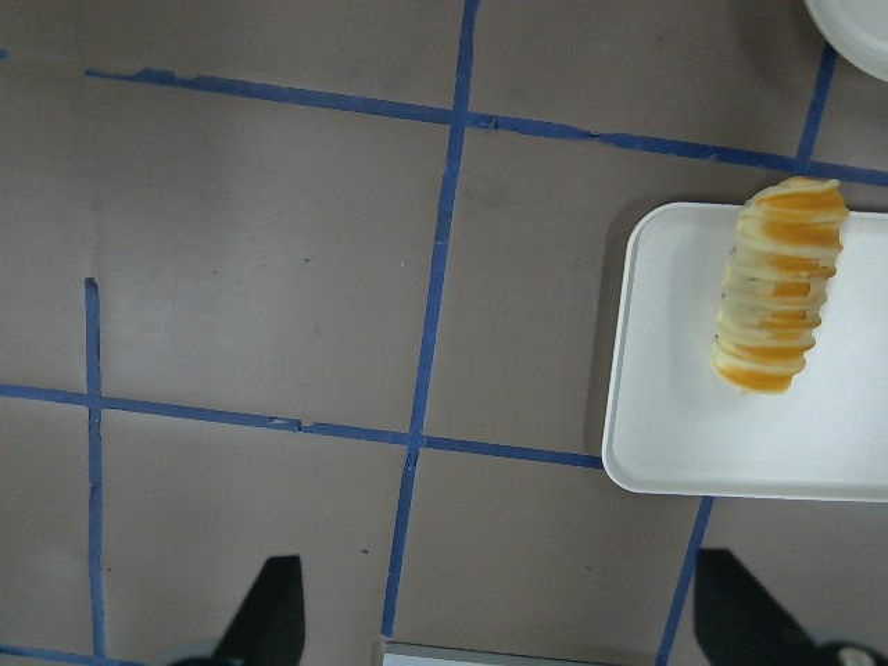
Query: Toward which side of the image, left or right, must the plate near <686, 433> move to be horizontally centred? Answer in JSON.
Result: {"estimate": "left"}
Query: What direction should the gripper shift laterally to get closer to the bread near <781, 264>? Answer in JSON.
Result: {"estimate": "right"}
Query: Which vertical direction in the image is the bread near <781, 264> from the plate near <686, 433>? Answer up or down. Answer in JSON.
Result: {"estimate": "up"}
